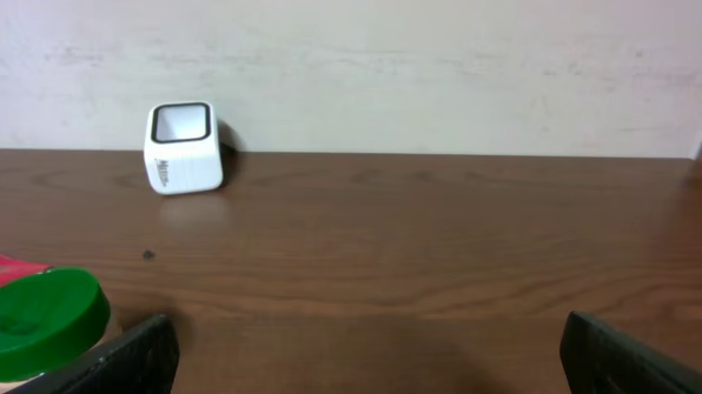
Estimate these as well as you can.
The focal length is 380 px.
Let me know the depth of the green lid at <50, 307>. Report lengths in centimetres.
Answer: Roughly 21.0 centimetres from the viewpoint.
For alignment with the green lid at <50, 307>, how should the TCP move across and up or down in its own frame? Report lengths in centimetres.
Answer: Shift 17.5 centimetres left and 6.5 centimetres down.
